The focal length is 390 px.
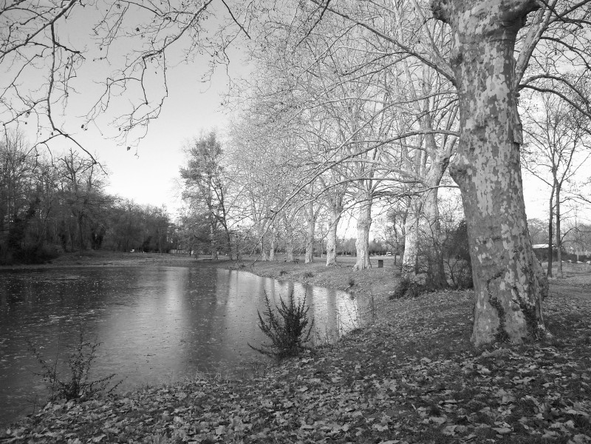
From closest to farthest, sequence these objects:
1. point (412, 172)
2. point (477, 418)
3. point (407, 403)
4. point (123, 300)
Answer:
1. point (477, 418)
2. point (407, 403)
3. point (412, 172)
4. point (123, 300)

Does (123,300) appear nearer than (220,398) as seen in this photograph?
No

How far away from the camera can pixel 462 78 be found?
550 centimetres

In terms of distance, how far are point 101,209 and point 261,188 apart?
4345 centimetres

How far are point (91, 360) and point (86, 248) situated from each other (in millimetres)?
51891

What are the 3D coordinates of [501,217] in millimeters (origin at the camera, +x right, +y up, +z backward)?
(2756, 64, -5176)

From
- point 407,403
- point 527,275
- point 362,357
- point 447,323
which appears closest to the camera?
point 407,403

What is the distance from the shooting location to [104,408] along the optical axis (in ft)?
17.8

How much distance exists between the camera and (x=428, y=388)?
14.1 ft

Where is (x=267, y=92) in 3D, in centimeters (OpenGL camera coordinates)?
(-98, 443, -1328)

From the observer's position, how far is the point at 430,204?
595 inches

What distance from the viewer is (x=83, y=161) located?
4551 mm

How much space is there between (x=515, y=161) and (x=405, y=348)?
11.7 ft

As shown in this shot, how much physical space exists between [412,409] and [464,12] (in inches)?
202

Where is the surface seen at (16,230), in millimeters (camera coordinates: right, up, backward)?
(-27448, -836, -38031)

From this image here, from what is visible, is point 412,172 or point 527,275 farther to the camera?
point 412,172

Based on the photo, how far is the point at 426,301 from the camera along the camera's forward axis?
12539mm

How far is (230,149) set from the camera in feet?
108

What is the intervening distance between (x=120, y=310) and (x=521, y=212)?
47.7 feet

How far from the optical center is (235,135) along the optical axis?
100 ft

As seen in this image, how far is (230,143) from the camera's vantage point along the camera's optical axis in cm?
3306

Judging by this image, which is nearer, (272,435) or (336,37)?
(272,435)

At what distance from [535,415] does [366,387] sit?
211cm
